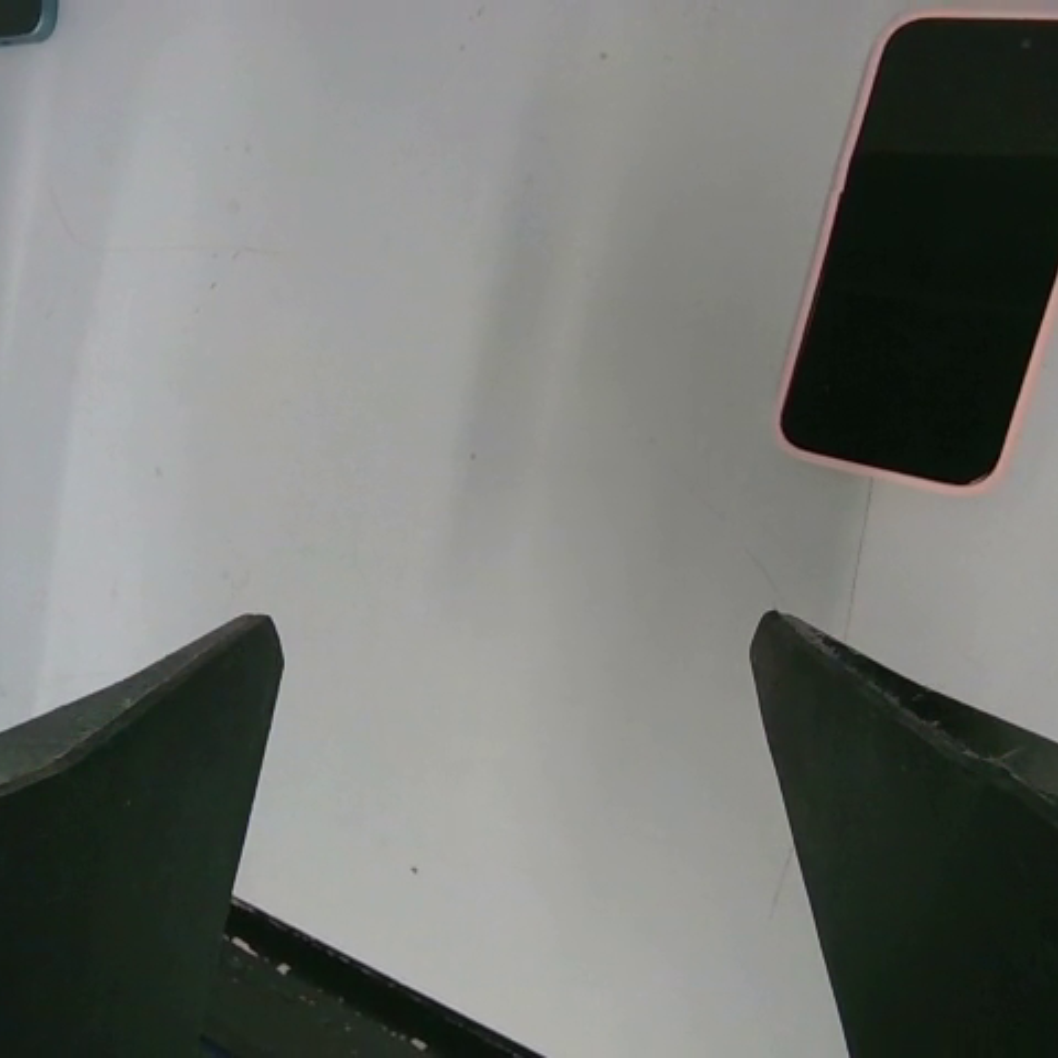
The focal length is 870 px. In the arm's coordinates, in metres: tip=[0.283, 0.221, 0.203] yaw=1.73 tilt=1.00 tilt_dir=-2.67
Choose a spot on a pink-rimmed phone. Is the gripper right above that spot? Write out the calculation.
Pink-rimmed phone: pixel (984, 115)
Spot straight below the gripper: (735, 578)
Error right in the image: about 0.085 m
Error up in the image: about 0.150 m
Image right, in the arm's axes = (cos(yaw), sin(yaw)) = (cos(1.73), sin(1.73)) = (-0.159, 0.987)
Image up, in the arm's axes = (-sin(yaw), cos(yaw)) = (-0.987, -0.159)
Move = error right * image right + error up * image up = 0.085 * (-0.159, 0.987) + 0.150 * (-0.987, -0.159) = (-0.162, 0.060) m
Goal = tip + move = (0.283, 0.221) + (-0.162, 0.060) = (0.121, 0.281) m
Distance to move = sqrt((-0.162)^2 + 0.060^2) = 0.173 m
Lined up (within 0.02 m)? 0.173 >= 0.02, so no
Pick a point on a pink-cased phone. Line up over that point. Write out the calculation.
Pink-cased phone: pixel (847, 159)
Spot straight below the gripper: (735, 578)
Error right in the image: about 0.043 m
Error up in the image: about 0.145 m
Image right, in the arm's axes = (cos(yaw), sin(yaw)) = (cos(1.73), sin(1.73)) = (-0.159, 0.987)
Image up, in the arm's axes = (-sin(yaw), cos(yaw)) = (-0.987, -0.159)
Move = error right * image right + error up * image up = 0.043 * (-0.159, 0.987) + 0.145 * (-0.987, -0.159) = (-0.150, 0.019) m
Goal = tip + move = (0.283, 0.221) + (-0.150, 0.019) = (0.133, 0.240) m
Distance to move = sqrt((-0.150)^2 + 0.019^2) = 0.151 m
Lined up before the move (within 0.02 m)? 0.151 >= 0.02, so no
